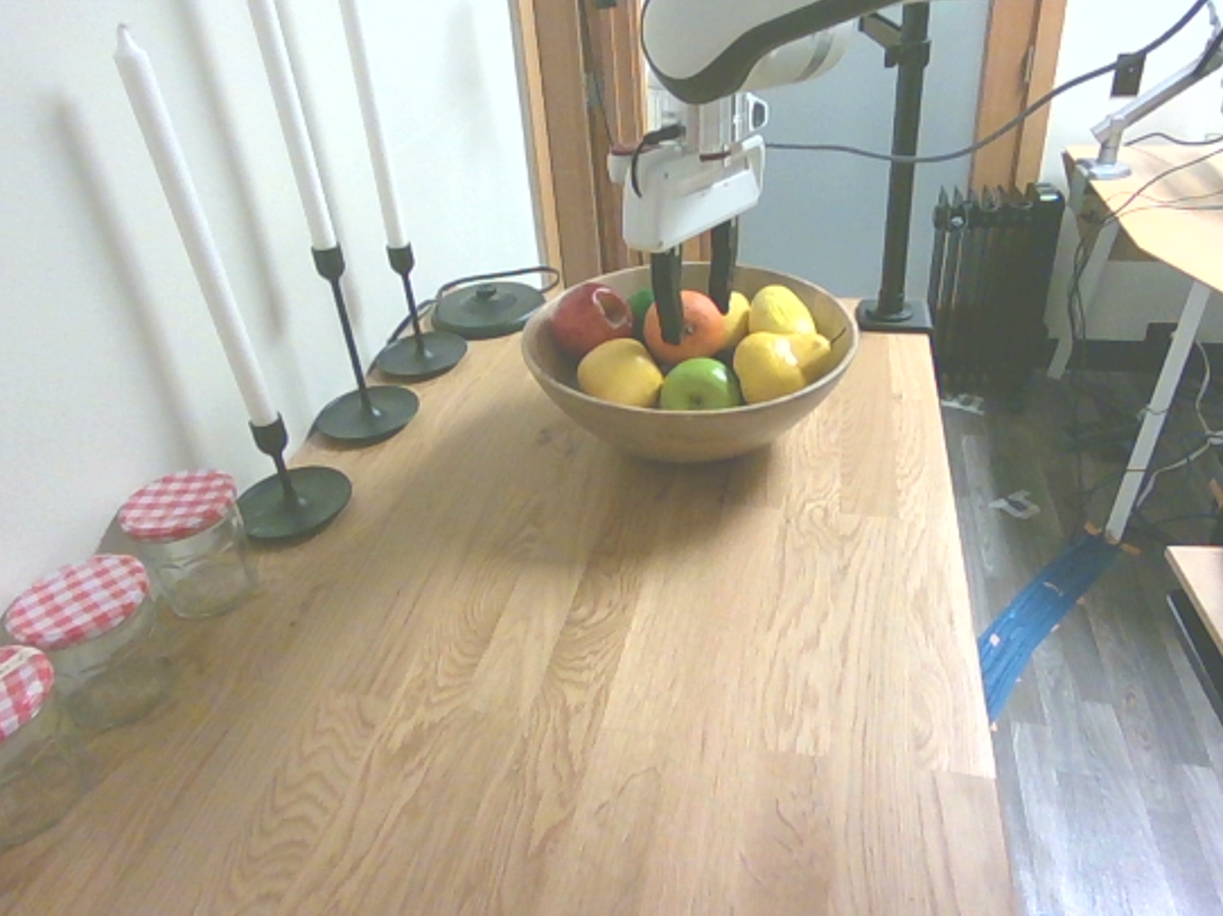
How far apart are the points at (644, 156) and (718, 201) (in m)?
0.116
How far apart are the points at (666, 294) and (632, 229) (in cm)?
8.5
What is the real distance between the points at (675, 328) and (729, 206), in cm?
12.6
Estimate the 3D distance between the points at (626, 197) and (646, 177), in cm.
2.5
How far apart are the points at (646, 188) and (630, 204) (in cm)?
2.0
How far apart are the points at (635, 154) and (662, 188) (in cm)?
3.5
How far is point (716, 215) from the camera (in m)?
0.809
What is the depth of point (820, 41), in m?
0.653
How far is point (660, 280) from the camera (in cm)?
79.3
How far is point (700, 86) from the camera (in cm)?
61.5
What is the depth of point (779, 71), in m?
0.643
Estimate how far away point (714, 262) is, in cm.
87.0
